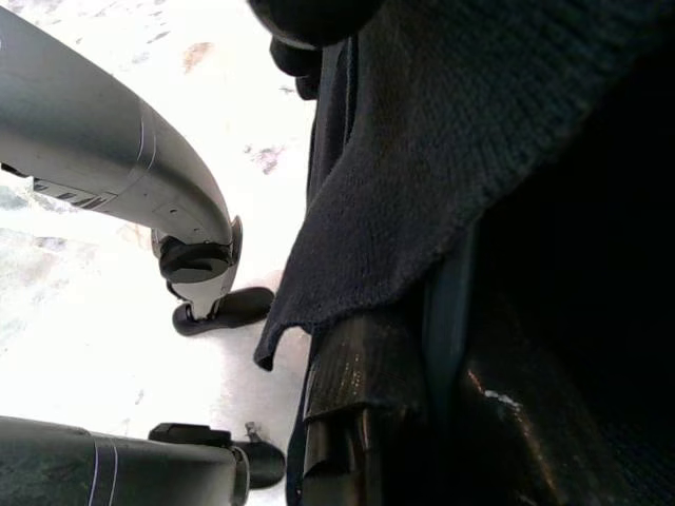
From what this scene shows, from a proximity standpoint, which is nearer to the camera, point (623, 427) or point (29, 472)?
point (623, 427)

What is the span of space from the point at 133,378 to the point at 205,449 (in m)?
0.40

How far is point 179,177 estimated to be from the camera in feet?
1.12

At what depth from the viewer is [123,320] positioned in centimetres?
74.8

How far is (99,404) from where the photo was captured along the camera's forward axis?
68.7 cm

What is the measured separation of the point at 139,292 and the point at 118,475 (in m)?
0.56

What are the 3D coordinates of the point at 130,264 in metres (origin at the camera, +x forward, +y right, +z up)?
(0.797, -0.398, -0.029)

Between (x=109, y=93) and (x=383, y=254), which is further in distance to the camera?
(x=109, y=93)

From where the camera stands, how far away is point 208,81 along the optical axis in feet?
3.21

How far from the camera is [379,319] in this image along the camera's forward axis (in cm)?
6.3

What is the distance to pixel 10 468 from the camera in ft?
0.71

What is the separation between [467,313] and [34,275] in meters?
0.94

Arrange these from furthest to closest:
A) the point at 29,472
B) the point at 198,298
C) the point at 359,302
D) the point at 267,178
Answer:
the point at 267,178 > the point at 198,298 > the point at 29,472 > the point at 359,302

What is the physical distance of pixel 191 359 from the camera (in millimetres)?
719

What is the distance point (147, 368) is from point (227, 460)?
39.2 cm

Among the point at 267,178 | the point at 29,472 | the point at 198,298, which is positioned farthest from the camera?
the point at 267,178

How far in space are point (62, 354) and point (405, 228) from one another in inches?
33.21

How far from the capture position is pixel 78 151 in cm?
27.2

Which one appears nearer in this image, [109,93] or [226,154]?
[109,93]

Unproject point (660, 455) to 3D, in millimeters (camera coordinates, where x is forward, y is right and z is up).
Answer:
(77, 58, -38)

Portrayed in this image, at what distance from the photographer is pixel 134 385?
70.0 cm

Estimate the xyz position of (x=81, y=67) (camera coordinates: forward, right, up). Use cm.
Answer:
(27.0, -16.7, 11.7)

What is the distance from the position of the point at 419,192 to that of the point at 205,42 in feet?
3.79
